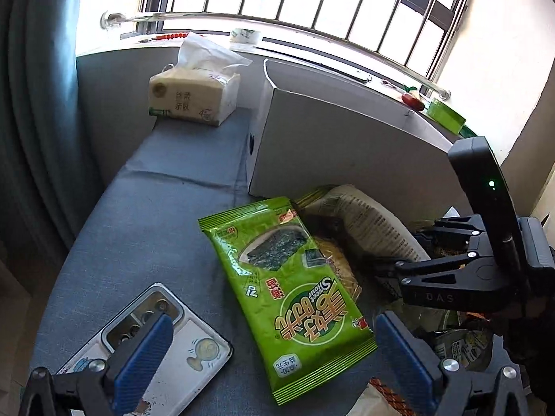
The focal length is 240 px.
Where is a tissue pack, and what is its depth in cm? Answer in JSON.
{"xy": [199, 95], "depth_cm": 31.1}
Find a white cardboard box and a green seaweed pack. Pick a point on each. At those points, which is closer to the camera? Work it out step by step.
White cardboard box: pixel (320, 127), depth ≈ 20.0 cm
Green seaweed pack: pixel (309, 330), depth ≈ 14.8 cm
Depths: 14.8 < 20.0
Answer: green seaweed pack
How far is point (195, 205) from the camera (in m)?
0.232
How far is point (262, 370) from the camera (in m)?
0.151
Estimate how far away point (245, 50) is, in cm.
37.8
